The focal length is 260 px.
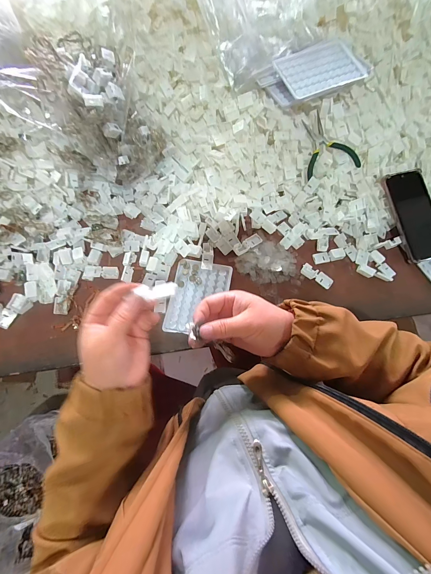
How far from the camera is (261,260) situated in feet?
1.527

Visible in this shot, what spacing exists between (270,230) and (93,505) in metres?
0.451

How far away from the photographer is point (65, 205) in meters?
0.483

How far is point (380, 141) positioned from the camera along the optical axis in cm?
47.4

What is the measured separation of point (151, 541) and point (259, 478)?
101mm

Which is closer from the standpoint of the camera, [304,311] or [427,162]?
[304,311]

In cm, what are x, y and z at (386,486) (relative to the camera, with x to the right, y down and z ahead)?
(11.7, 13.7, 18.0)

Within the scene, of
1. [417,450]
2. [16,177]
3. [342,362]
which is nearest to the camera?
[417,450]

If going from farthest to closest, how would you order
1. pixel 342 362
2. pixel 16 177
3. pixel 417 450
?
pixel 16 177
pixel 342 362
pixel 417 450

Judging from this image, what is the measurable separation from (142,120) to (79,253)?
0.290 metres

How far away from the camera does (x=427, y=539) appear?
15.3cm

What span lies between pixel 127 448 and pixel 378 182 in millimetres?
586

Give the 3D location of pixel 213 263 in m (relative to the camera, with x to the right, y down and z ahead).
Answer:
(-0.003, -0.041, 0.457)

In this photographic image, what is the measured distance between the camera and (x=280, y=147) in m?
0.505

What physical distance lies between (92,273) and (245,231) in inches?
11.07

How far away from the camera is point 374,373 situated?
1.001ft

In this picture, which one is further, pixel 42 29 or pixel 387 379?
pixel 42 29

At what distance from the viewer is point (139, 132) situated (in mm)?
492

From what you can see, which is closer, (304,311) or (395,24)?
(304,311)

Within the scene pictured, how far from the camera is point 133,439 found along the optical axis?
0.959 ft

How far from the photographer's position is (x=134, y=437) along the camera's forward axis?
0.965 ft

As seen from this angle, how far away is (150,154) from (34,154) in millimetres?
209

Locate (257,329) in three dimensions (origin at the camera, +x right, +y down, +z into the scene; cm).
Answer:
(4.6, 4.7, 28.5)
